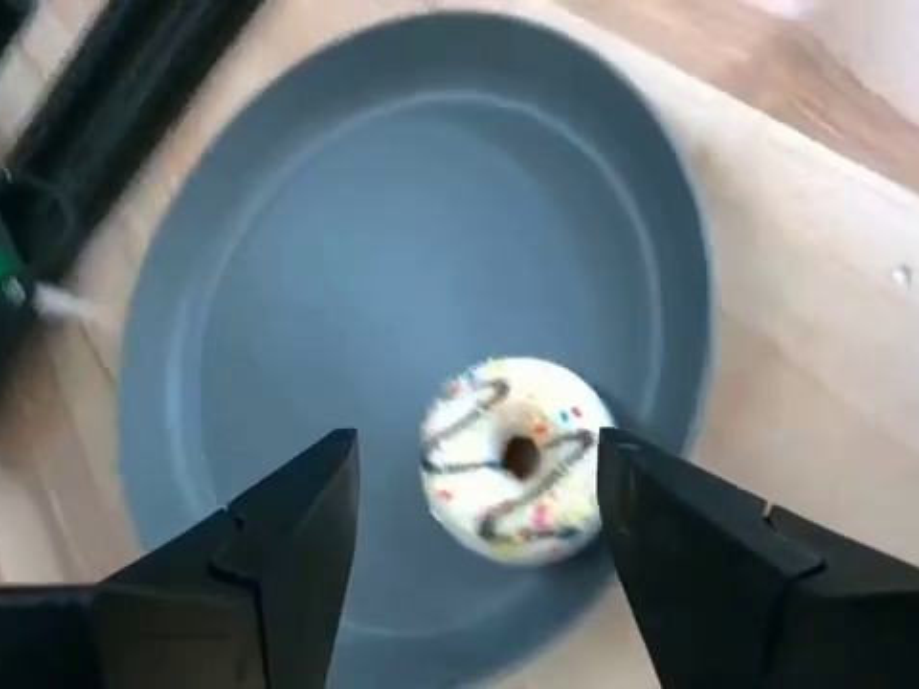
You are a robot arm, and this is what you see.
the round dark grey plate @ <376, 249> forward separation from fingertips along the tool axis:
4 inches
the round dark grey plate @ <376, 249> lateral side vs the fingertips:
Left
